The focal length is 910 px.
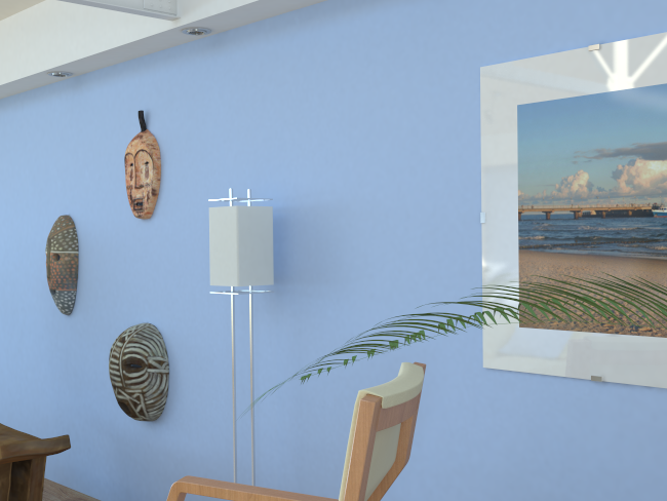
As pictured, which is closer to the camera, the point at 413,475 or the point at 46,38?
the point at 413,475

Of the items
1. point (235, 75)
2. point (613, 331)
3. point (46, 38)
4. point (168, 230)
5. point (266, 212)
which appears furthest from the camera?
point (46, 38)

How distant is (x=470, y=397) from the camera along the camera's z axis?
292 cm

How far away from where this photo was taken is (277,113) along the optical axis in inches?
141

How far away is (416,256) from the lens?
3076mm

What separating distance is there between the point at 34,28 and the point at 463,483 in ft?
10.5

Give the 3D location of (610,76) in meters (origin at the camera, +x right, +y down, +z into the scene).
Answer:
(0.76, -0.48, 2.56)

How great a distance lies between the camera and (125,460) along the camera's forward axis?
4423 millimetres

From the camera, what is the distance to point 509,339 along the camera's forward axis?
2806 millimetres

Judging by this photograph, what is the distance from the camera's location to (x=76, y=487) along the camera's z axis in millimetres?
4789

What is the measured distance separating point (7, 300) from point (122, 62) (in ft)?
5.96

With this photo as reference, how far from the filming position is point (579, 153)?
2630 millimetres

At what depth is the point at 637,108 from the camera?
8.22 feet

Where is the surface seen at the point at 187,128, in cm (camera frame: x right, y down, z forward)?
(-65, -54, 401)

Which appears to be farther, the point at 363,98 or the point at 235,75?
the point at 235,75

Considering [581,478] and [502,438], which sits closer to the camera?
[581,478]

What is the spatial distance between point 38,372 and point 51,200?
99 centimetres

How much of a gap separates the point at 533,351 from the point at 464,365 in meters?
0.27

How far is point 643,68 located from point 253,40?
1683mm

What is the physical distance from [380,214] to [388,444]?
3.58ft

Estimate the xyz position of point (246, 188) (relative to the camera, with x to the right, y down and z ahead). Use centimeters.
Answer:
(-36, -25, 371)

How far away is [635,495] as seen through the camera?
2531 millimetres

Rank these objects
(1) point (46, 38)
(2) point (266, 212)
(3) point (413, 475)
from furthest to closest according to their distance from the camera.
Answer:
(1) point (46, 38) > (2) point (266, 212) > (3) point (413, 475)
